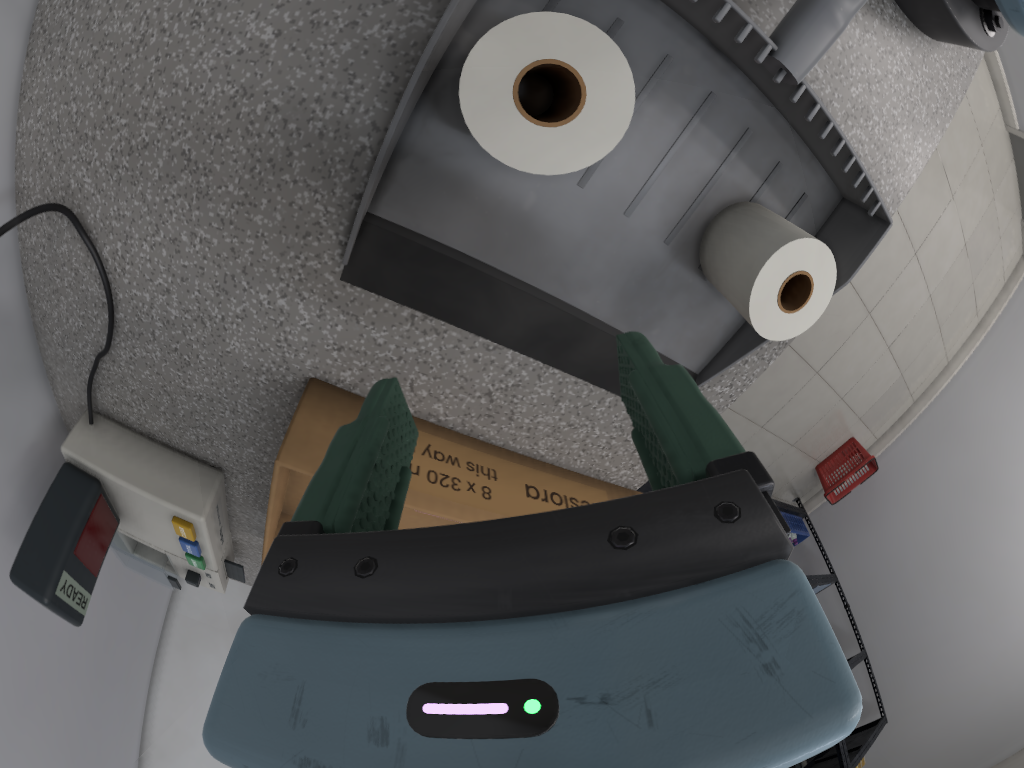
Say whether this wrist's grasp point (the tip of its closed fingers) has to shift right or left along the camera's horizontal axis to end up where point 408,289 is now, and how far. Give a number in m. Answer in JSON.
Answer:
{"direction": "left", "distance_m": 0.057}

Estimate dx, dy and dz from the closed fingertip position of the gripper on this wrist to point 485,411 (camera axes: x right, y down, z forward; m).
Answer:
(-0.018, 0.018, 0.131)

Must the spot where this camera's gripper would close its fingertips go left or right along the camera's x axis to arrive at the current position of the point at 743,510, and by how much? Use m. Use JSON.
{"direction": "right", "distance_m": 0.038}

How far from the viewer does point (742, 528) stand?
53mm

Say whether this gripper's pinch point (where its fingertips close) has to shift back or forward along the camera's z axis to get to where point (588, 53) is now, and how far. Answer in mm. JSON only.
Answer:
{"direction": "back", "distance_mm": 53}

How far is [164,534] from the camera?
0.288 metres

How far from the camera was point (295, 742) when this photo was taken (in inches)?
1.31

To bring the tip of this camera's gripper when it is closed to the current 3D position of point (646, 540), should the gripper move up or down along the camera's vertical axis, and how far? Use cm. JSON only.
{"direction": "down", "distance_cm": 2.3}

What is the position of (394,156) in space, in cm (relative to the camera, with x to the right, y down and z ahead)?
(-5.6, -10.8, 16.6)

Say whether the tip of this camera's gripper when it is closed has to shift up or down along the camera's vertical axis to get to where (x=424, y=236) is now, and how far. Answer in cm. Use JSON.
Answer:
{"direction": "up", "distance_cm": 7.7}

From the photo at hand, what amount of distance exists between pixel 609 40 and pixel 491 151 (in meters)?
0.058

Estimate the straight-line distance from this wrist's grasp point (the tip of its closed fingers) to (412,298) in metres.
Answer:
0.101

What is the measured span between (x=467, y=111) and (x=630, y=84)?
0.057m

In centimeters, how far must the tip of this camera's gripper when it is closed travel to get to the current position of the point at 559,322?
9.3

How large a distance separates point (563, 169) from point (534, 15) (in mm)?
57

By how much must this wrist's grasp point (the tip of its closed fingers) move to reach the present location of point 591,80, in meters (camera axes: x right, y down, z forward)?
(0.027, -0.102, -0.047)

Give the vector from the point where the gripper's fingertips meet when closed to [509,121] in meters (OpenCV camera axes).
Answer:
(0.000, -0.089, -0.038)

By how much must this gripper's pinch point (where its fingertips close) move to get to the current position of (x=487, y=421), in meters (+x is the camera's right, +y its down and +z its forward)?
(-0.017, 0.026, 0.138)

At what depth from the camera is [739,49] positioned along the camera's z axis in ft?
0.392

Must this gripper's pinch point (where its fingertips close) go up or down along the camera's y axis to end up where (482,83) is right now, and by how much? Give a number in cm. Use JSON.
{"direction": "up", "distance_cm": 9.9}
